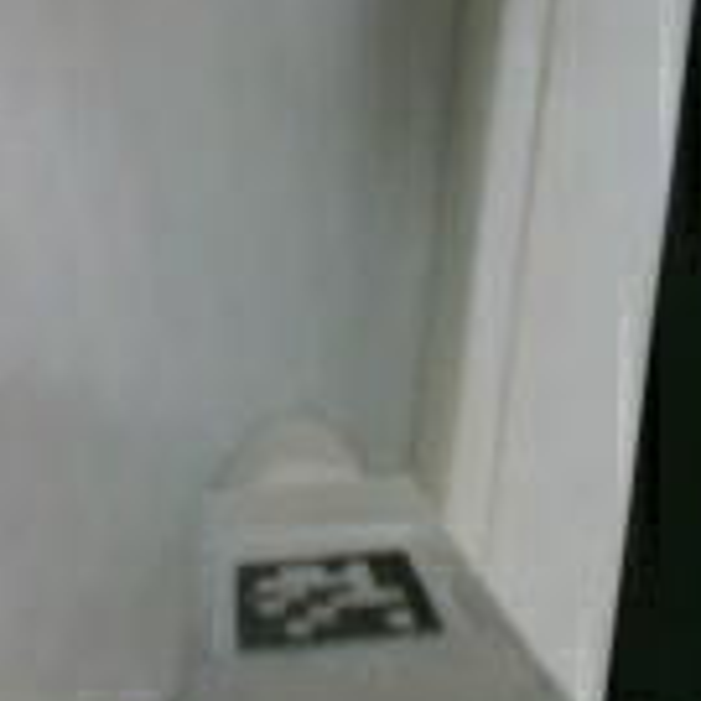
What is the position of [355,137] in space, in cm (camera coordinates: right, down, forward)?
(0.1, -2.1, 14.6)

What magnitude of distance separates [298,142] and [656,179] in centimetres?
5.8

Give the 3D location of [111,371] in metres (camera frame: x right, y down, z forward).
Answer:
(-0.042, 0.002, 0.143)

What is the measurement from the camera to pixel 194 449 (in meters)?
0.146

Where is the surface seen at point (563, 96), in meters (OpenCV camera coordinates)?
(0.031, -0.021, 0.123)

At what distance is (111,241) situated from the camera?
0.463 ft

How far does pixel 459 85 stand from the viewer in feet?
0.471

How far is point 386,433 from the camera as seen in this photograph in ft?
0.492

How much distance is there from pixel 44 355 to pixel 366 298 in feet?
0.188

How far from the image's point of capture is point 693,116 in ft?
0.508

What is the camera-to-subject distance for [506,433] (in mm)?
125

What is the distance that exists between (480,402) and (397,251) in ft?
0.097

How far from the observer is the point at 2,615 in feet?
0.469

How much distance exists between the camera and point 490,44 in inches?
4.97

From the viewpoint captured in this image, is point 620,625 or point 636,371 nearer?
point 636,371

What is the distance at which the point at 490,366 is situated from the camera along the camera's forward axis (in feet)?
0.408

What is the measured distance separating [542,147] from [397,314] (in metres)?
0.035

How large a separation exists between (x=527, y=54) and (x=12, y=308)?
0.291 feet

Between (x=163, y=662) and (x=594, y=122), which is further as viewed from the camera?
(x=163, y=662)

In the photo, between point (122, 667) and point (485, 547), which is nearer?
point (485, 547)

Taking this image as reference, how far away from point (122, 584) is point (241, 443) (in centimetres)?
2.6
